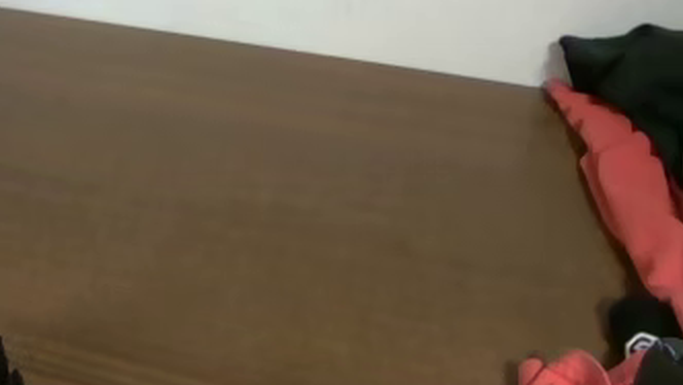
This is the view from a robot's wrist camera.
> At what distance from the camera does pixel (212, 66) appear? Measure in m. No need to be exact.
0.58 m
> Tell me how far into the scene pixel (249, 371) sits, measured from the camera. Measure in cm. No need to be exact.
31 cm
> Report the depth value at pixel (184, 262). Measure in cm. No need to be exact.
37 cm
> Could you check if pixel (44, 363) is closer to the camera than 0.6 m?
Yes
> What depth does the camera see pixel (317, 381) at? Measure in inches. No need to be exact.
12 in
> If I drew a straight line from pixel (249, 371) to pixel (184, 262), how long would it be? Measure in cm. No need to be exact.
8 cm
